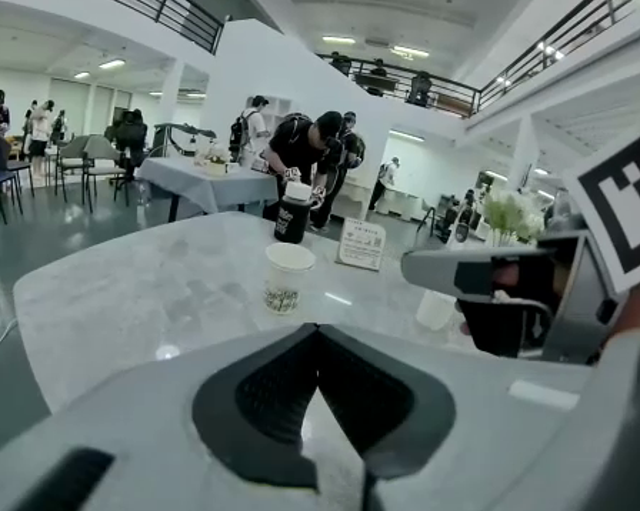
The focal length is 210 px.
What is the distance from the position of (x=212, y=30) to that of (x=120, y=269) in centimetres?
575.3

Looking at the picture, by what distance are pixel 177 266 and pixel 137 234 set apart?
15.9cm

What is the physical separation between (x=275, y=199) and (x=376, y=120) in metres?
2.736

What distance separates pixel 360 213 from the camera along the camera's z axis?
3.470 m

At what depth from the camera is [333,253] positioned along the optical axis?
1.950ft

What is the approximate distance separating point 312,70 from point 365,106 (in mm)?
1147

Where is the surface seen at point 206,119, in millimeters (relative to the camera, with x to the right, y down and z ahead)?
(-2282, -2640, 3437)

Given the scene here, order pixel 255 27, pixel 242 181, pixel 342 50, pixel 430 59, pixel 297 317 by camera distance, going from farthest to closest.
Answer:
pixel 342 50, pixel 430 59, pixel 255 27, pixel 242 181, pixel 297 317

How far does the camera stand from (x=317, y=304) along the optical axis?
1.237 feet

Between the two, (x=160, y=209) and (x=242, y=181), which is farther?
(x=160, y=209)

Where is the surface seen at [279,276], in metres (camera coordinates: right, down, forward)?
(-0.055, 0.029, 0.292)

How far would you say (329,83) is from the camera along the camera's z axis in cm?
297.4

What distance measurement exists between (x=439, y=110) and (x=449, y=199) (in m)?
2.135

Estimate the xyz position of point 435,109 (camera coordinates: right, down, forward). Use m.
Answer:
(2.739, -3.320, 3.969)

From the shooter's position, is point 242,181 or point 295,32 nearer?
point 242,181

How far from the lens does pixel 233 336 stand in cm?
26.7

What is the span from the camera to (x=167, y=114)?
2.936 metres

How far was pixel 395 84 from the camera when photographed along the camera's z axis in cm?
396.1

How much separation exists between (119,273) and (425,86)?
6007 mm

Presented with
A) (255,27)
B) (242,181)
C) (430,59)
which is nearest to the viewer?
(242,181)

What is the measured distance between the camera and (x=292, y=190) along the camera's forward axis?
0.532m

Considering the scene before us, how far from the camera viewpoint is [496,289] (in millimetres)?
118

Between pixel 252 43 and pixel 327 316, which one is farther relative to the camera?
pixel 252 43
